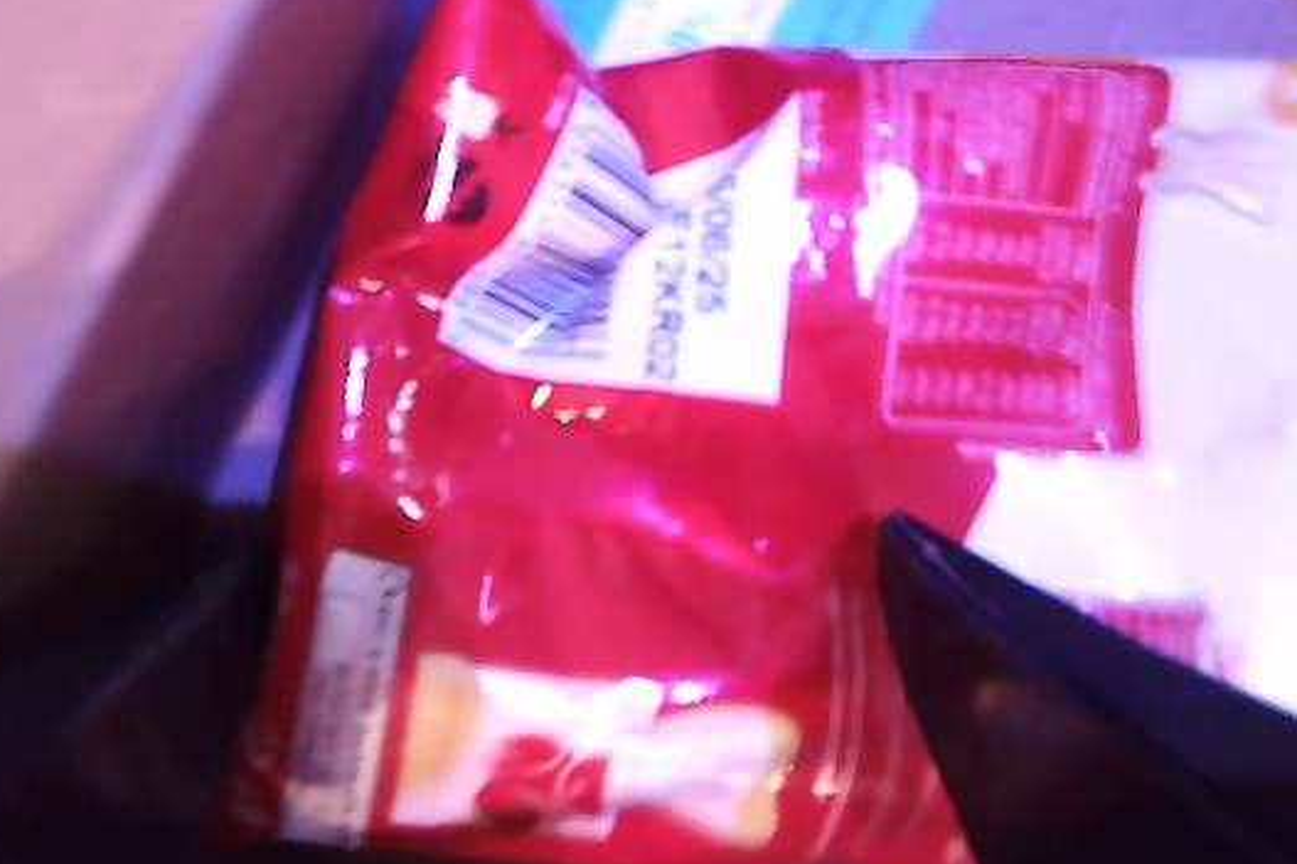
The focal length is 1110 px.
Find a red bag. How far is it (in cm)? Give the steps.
Location: (653, 336)
Edge pixels: (313, 363), (970, 516)
Span in pixels = √((970 - 313)² + (516 - 363)²) = 675 px
True span ≈ 8.1 cm
Distance from the camera = focal length · true span / span in pixels = 1110 · 8.1 / 675 = 13.3 cm
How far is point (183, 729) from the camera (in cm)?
10.8
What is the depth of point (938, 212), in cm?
13.7
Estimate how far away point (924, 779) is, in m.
0.13
